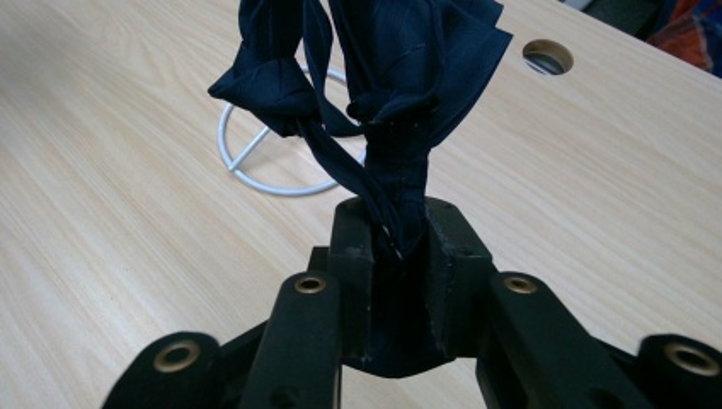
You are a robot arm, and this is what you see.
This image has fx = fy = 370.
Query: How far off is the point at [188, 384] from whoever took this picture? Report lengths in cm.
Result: 5.2 cm
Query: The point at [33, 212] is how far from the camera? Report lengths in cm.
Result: 29.3 cm
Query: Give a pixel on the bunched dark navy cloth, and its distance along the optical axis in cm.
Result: [375, 77], 8.3 cm
